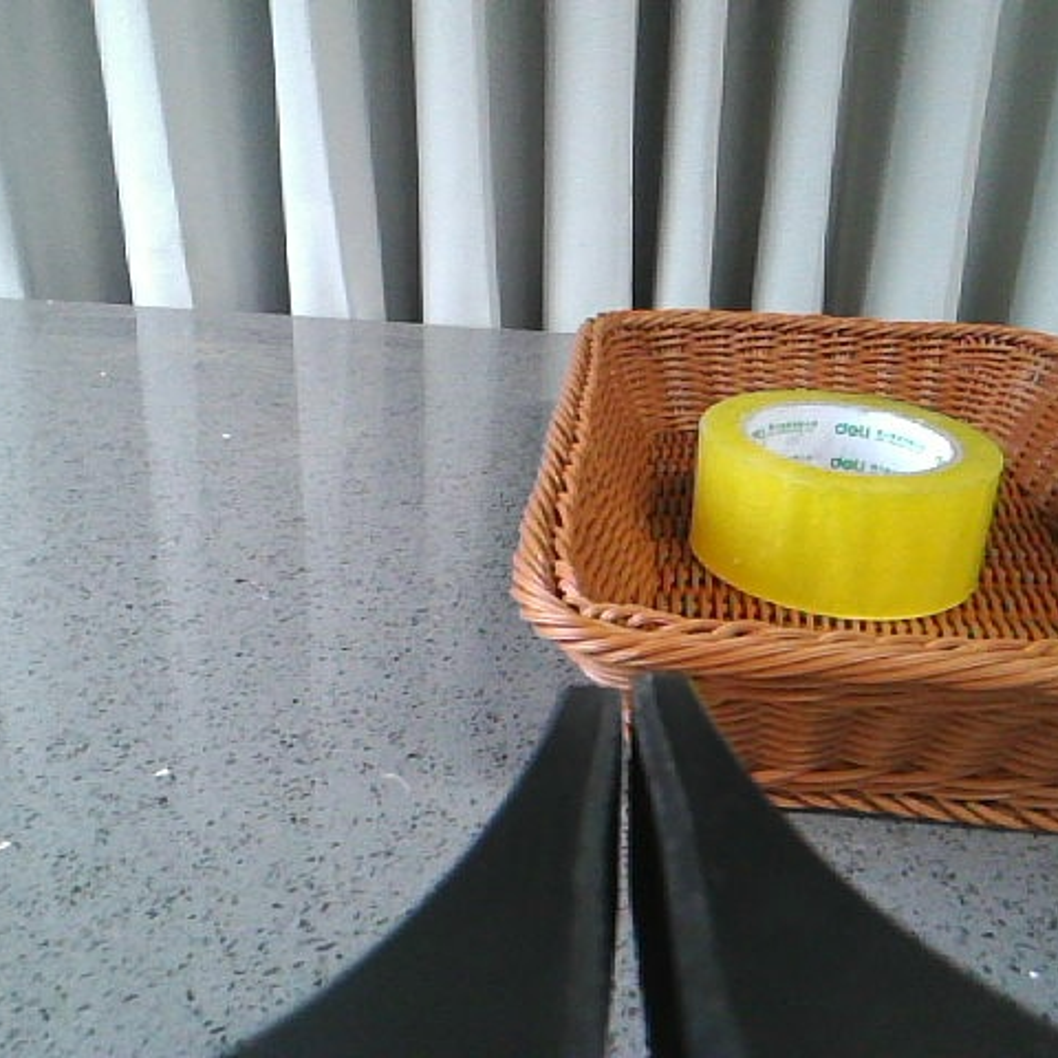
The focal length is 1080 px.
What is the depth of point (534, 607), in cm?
26.2
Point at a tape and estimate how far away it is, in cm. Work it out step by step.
Position in the image: (845, 503)
Endpoints: (695, 480), (989, 529)
Size in the image = sqrt((989 - 695)^2 + (529 - 480)^2) = 298 px
Physical size ≈ 10.5 cm
Distance from the camera = focal length * physical size / size in the image = 1080 * 10.5 / 298 = 38.1 cm
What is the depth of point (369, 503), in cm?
47.3
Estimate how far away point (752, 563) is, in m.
0.38
